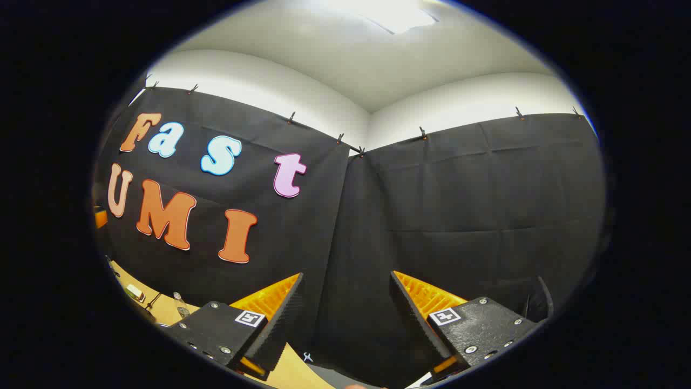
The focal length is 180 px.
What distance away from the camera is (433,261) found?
0.524 m

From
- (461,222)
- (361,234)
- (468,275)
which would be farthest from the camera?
(361,234)

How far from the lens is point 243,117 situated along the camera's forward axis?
696mm

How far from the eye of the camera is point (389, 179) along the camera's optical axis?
2.794 feet

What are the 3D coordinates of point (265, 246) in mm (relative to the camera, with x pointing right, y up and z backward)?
(-365, -248, -695)

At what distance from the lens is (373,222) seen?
81.9 cm

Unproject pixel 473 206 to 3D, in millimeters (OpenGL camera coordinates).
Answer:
(456, -33, -498)

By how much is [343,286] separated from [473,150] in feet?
3.149

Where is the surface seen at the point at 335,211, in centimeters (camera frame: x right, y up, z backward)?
(-5.8, -8.0, -92.6)

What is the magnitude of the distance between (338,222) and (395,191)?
370 mm

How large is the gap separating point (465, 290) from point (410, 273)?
0.777ft

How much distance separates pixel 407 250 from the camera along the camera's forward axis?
62.5 cm

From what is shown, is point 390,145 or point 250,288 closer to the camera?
point 250,288

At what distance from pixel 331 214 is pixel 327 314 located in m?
0.644

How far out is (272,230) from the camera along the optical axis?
2.377 ft

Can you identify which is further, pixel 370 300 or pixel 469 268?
pixel 370 300

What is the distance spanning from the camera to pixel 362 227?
0.855 metres

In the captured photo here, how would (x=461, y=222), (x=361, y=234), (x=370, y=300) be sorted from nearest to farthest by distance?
1. (x=461, y=222)
2. (x=370, y=300)
3. (x=361, y=234)

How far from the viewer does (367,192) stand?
0.937m

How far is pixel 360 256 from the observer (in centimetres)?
78.8

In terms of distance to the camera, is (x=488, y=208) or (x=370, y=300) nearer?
(x=488, y=208)

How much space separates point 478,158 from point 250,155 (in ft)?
3.335

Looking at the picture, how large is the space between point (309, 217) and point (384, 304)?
58.4 cm
